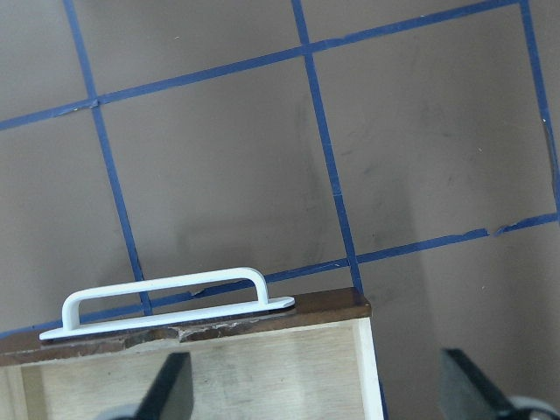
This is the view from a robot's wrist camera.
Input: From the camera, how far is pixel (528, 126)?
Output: Approximately 44.9 centimeters.
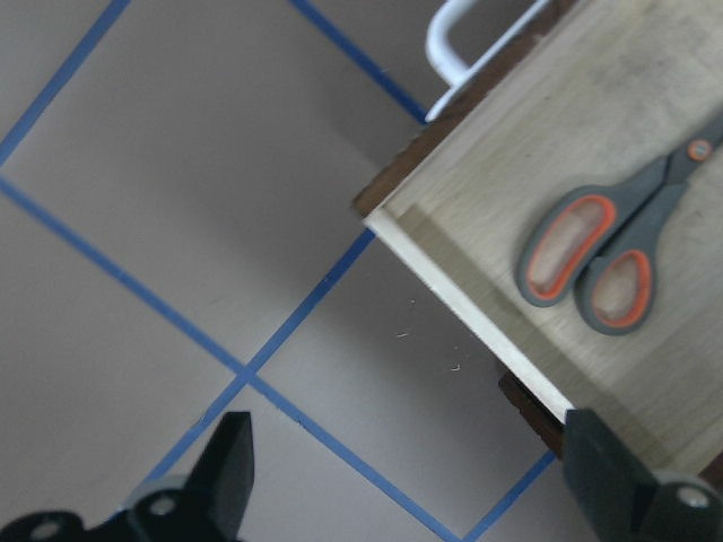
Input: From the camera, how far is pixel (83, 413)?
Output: Approximately 39.0 centimeters.
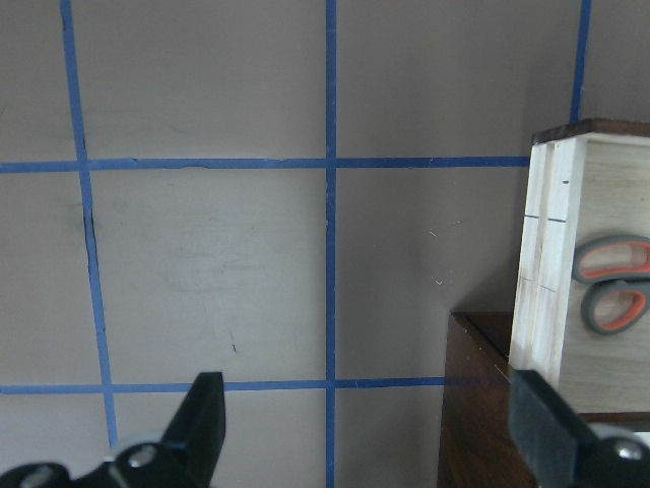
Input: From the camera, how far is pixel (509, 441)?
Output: Approximately 35.0 centimeters.
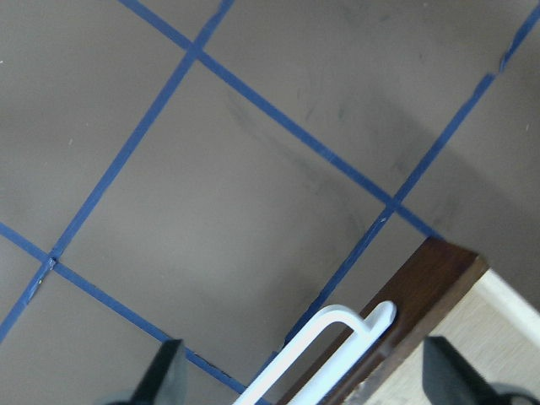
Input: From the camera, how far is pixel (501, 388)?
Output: Approximately 29.6 centimeters.
